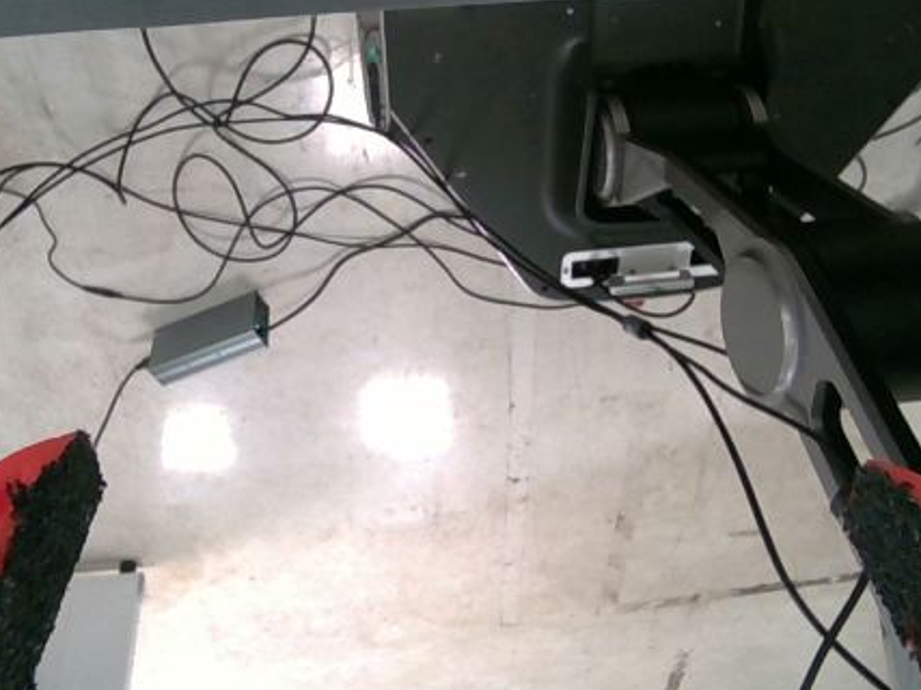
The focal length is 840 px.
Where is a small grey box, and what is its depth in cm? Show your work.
Position in the image: (223, 333)
Endpoints: (149, 360), (268, 316)
Size in the image = √((268 - 149)² + (360 - 316)²) = 127 px
True size ≈ 22.0 cm
Depth = focal length × true size / size in the image = 840 × 22.0 / 127 = 145.5 cm
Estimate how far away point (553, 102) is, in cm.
90.3
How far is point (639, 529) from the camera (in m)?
2.057
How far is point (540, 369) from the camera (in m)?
1.635
